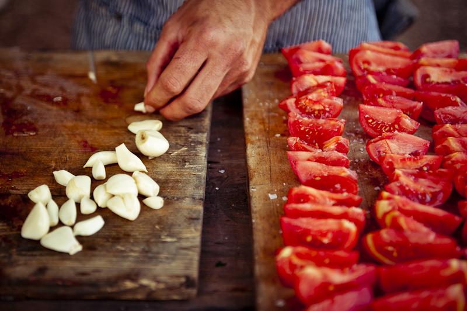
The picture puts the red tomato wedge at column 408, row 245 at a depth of 17.4 in.
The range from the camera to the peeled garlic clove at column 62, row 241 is 18.3 in.
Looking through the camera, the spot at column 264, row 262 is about 18.0 in away.
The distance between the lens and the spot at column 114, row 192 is 19.5 in.
